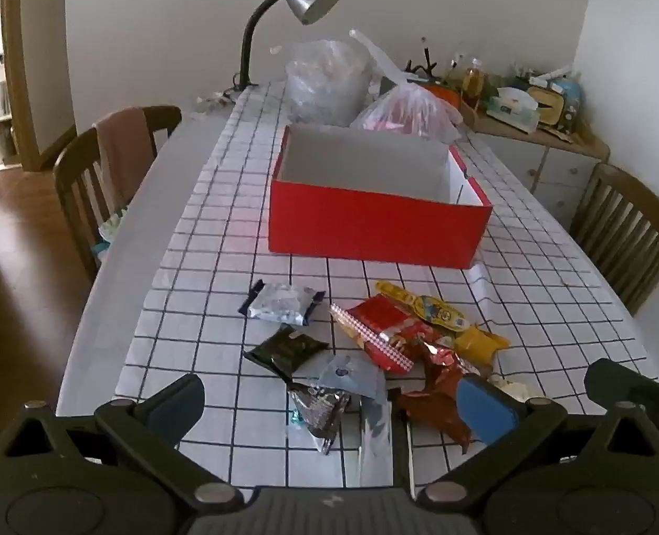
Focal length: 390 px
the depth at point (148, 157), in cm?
roughly 92.8 centimeters
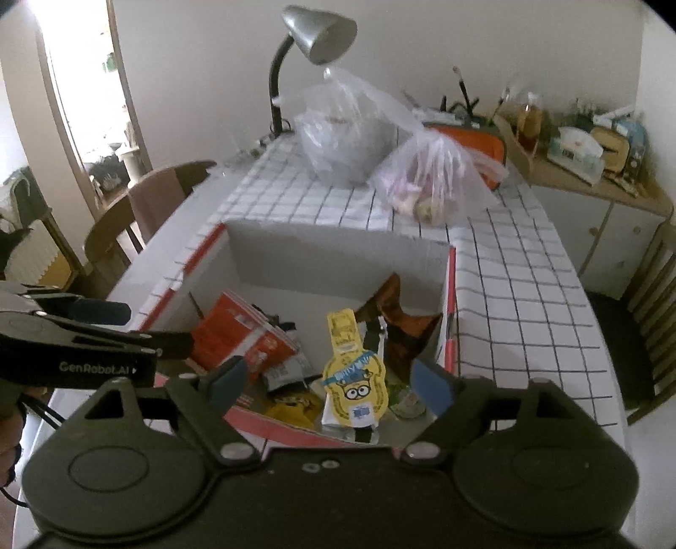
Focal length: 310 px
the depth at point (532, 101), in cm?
roughly 57.1 centimeters
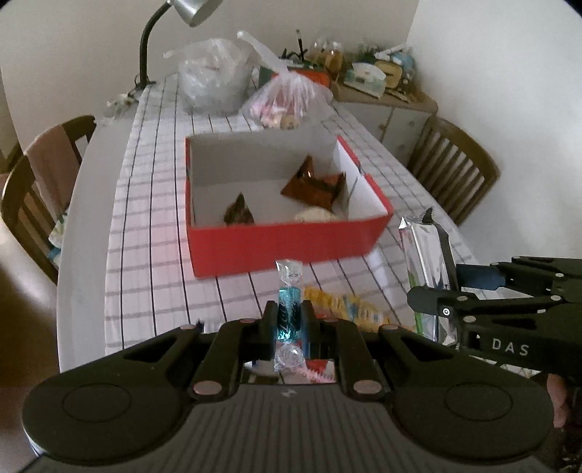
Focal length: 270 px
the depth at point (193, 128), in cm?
roughly 61.2 centimeters
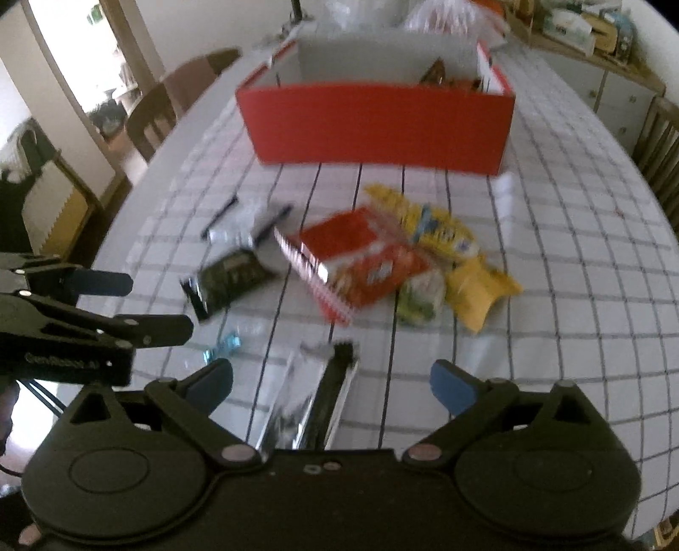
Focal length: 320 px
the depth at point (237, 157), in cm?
roughly 38.4 centimeters
